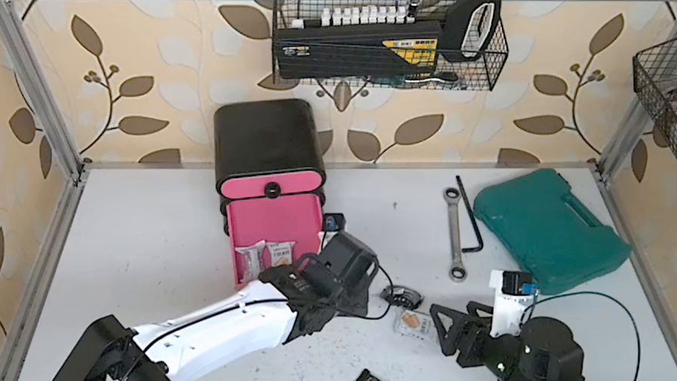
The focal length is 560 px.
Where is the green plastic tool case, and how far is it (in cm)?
(556, 240), 108.5 cm
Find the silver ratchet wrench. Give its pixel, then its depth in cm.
(457, 273), 104.7 cm
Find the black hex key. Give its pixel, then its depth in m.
(458, 178), 1.200 m
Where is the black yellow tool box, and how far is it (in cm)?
(417, 37), 82.3 cm
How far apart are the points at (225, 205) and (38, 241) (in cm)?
42.9
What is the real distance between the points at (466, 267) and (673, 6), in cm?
57.6
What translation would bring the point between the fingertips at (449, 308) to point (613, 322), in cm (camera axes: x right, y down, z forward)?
17.3, -0.3, -14.0
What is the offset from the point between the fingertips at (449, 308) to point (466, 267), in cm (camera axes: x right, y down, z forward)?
8.5, -4.6, 20.6
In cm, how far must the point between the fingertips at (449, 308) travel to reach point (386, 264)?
23.2
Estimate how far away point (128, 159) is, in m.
1.268
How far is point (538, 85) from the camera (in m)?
1.104
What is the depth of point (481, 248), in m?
1.094
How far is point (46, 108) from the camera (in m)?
1.131
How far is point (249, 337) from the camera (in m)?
0.569
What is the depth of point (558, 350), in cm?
64.2
